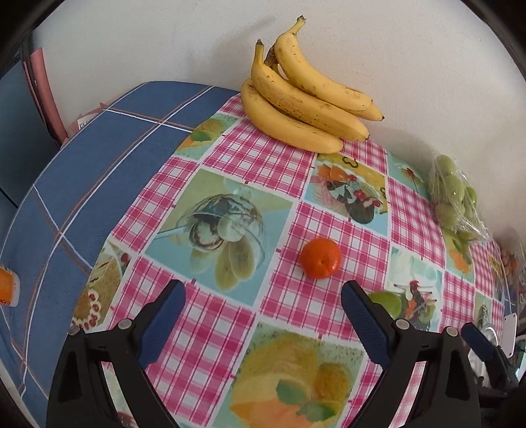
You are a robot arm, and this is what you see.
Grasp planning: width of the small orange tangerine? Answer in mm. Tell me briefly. Probably around 38 millimetres.
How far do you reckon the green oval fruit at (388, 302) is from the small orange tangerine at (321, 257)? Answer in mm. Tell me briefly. Roughly 79 millimetres in a straight line.
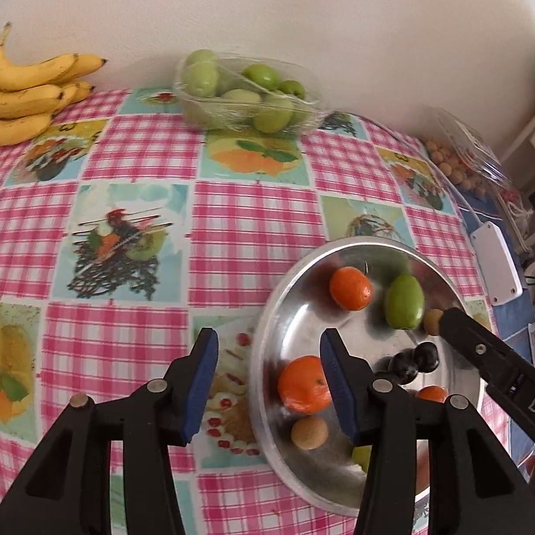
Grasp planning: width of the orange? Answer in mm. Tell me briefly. Probably around 39 millimetres.
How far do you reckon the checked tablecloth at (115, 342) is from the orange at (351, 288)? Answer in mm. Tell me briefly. Roughly 185 millimetres in a straight line.
